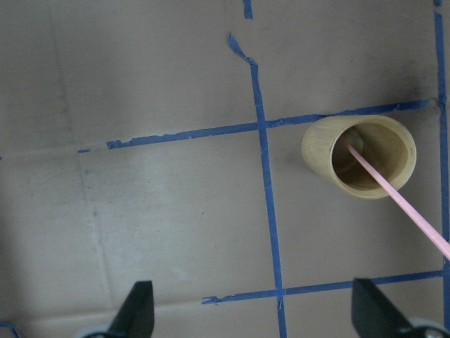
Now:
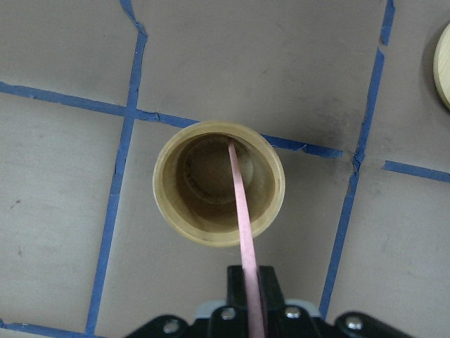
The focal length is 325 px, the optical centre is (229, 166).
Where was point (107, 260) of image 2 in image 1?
[277, 234]
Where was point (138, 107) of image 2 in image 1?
[266, 119]
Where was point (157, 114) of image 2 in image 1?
[281, 119]
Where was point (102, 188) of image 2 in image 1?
[258, 185]
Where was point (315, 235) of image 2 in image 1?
[424, 169]
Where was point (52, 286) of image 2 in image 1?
[244, 263]
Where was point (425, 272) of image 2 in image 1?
out of view
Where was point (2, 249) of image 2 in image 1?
[202, 249]
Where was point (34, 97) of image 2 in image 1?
[192, 137]
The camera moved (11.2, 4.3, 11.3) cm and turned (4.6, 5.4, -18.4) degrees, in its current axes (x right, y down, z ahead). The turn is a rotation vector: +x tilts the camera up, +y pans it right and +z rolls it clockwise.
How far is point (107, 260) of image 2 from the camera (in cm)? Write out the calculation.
Match in image 1: (277, 234)
Lens distortion: small
Without the rotation = (277, 234) rotated by (-4.6, -5.4, 18.4) degrees = (219, 268)
Parallax in x = 219 − 107 = 112 px
Pixels from centre = 219 − 229 = -10 px
Depth = (focal length × move right − pixels from centre × move ahead) / parallax = (325 × 11.2 − (-10) × 11.3) / 112 = (3640 − (-113)) / 112 = 3753 / 112 = 33.5 cm
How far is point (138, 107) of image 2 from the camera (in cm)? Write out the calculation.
Match in image 1: (266, 119)
Lens distortion: small
Without the rotation = (266, 119) rotated by (-4.6, -5.4, 18.4) degrees = (244, 154)
Parallax in x = 244 − 138 = 106 px
Pixels from centre = 244 − 229 = 15 px
Depth = (focal length × move right − pixels from centre × move ahead) / parallax = (325 × 11.2 − 15 × 11.3) / 106 = (3640 − 169.5) / 106 = 3470.5 / 106 = 32.7 cm
